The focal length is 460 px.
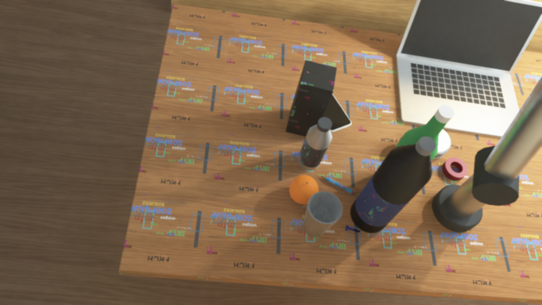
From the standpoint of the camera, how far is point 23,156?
6.143 ft

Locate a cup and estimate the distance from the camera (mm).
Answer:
(322, 211), 1004 mm

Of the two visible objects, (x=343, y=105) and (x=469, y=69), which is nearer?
(x=343, y=105)

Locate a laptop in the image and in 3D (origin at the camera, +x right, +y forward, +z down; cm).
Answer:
(464, 62), at (55.2, 131.5, -25.8)

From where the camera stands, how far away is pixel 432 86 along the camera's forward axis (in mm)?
1269

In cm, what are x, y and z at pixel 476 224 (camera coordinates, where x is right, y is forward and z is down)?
(46.7, 104.4, 16.4)

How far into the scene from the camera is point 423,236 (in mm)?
1044

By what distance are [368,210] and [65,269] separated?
122.7cm

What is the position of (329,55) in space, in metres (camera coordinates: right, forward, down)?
(0.165, 1.289, -0.272)

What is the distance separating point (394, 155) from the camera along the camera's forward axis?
0.842 meters

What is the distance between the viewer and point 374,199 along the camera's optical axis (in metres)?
0.921

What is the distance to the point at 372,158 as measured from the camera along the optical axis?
113.3 cm

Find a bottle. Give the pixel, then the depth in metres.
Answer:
[393, 185], 0.850 metres

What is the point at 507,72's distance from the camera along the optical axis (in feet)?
4.373

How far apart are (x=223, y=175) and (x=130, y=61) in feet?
4.482

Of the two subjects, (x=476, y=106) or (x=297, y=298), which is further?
(x=297, y=298)

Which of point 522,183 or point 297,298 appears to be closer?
point 522,183

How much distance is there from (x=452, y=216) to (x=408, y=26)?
1.746 ft

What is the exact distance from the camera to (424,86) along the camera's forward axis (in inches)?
49.69

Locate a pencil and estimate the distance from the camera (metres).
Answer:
(339, 185), 1.070 metres

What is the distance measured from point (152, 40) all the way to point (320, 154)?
5.057 ft
